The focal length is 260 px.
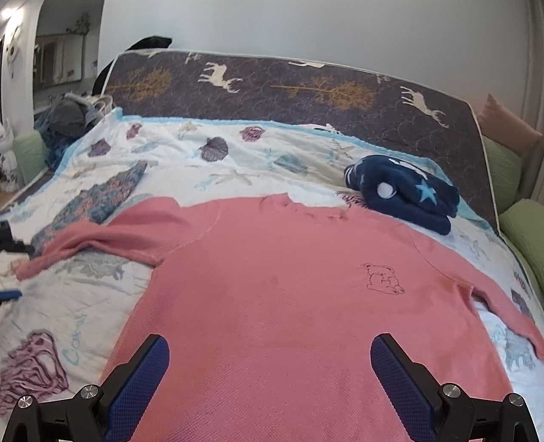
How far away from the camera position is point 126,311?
7.96 inches

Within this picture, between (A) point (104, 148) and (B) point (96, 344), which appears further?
(A) point (104, 148)

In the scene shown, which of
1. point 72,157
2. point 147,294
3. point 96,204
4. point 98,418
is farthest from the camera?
point 72,157

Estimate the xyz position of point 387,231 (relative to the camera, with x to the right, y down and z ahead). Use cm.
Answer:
(17.6, 1.2, 37.2)

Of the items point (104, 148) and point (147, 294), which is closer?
point (147, 294)

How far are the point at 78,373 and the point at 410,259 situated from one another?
0.39m

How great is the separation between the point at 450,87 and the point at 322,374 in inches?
60.21

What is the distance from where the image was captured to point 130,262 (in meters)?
0.27

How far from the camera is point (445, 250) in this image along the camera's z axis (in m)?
0.35

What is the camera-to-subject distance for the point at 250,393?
14.5 cm

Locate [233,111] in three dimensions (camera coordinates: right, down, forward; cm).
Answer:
(-15.7, -46.2, 102.2)

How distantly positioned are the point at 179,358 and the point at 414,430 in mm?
161

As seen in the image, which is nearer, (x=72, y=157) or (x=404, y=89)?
(x=72, y=157)

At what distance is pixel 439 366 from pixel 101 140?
1.25m

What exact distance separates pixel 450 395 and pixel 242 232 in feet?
0.95

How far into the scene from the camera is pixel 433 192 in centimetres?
41.8

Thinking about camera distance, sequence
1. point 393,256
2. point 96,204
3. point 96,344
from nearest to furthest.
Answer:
point 96,344 < point 393,256 < point 96,204

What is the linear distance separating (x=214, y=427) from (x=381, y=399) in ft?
0.39

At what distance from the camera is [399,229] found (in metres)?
0.38

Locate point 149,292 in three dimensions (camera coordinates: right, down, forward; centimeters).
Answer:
(-11.1, 6.2, 21.3)

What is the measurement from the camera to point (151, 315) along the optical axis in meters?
0.19

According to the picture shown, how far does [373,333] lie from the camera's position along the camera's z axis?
20.0 centimetres

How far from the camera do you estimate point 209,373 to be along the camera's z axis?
15.5cm
